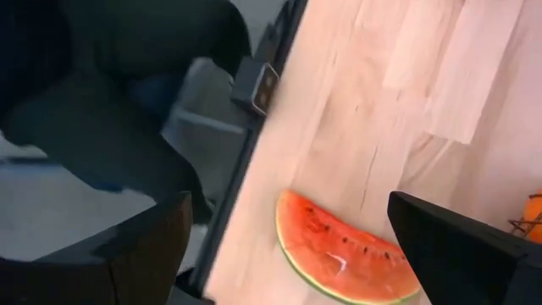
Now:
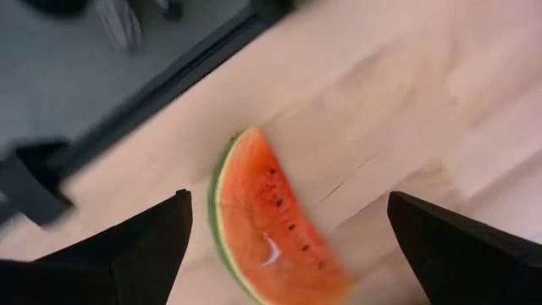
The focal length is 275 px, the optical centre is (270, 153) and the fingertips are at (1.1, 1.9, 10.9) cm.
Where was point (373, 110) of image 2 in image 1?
[351, 133]
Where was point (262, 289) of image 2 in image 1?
[346, 291]
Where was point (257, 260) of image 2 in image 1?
[331, 272]
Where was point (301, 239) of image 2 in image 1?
[359, 244]
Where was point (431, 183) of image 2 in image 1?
[431, 148]
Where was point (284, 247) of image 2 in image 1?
[348, 256]
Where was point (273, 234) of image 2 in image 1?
[333, 250]
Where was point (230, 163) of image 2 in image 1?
[279, 219]
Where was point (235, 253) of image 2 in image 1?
[312, 274]
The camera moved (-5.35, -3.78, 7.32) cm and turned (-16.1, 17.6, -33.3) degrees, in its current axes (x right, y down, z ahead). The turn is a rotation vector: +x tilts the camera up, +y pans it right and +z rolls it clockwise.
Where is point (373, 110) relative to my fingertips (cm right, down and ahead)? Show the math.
Same point in image 1: (351, 133)
Lens distortion: small
Without the rotation = (351, 133) rotated by (16.1, -17.6, 33.3) degrees = (290, 83)
Shift in x = 290 − 373 = -83 px
Pixels from centre = 290 − 270 = 20 px
Depth = (focal length × move right − pixels from centre × move ahead) ÷ shift = (275 × (-5.35) − 20 × 7.32) ÷ (-83) = (-1471.25 − 146.4) ÷ (-83) = -1617.65 ÷ (-83) = 19.5 cm
Right of the camera = (x − centre x) × depth ÷ focal length = (373 − 270) × 19.5 ÷ 275 = 7.3 cm
Down from the camera = (y − centre y) × depth ÷ focal length = (110 − 153) × 19.5 ÷ 275 = -3.0 cm
From the fingertips = (right, down, depth) − fingertips = (7.3, -3.0, 19.5) − (1.1, 1.9, 10.9) = (6.2, -4.9, 8.6) cm
Between the fingers? no
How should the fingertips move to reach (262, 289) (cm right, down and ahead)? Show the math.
Same point in image 1: (346, 291)
Lens distortion: small
Without the rotation = (346, 291) rotated by (16.1, -17.6, 33.3) degrees = (202, 201)
Shift in y = 201 − 289 = -88 px
Pixels from centre = 201 − 153 = 48 px
Depth = (focal length × move down − pixels from centre × move ahead) ÷ shift = (275 × (-3.78) − 48 × 7.32) ÷ (-88) = (-1039.5 − 351.36) ÷ (-88) = -1390.86 ÷ (-88) = 15.8 cm
Right of the camera = (x − centre x) × depth ÷ focal length = (262 − 270) × 15.8 ÷ 275 = -0.5 cm
Down from the camera = (y − centre y) × depth ÷ focal length = (289 − 153) × 15.8 ÷ 275 = 7.8 cm
From the fingertips = (right, down, depth) − fingertips = (-0.5, 7.8, 15.8) − (1.1, 1.9, 10.9) = (-1.6, 5.9, 4.9) cm
Between the fingers? no
